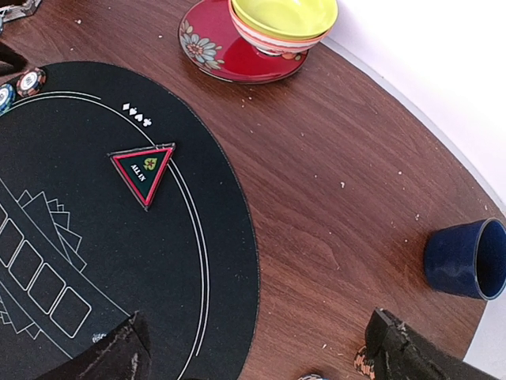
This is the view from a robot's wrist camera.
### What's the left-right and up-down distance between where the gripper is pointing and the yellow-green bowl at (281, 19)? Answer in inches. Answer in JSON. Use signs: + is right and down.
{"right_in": 1.0, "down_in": -6.2}

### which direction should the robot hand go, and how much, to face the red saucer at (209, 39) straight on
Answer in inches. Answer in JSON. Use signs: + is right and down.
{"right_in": -2.3, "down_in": -5.3}

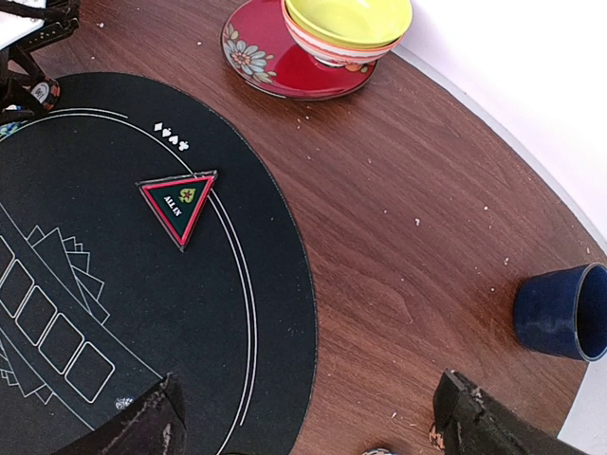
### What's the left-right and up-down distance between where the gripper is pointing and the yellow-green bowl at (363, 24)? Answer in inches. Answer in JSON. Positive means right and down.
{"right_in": 2.0, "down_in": -6.2}

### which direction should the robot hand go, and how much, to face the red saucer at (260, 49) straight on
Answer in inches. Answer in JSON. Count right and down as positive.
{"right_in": -2.0, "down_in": -5.2}

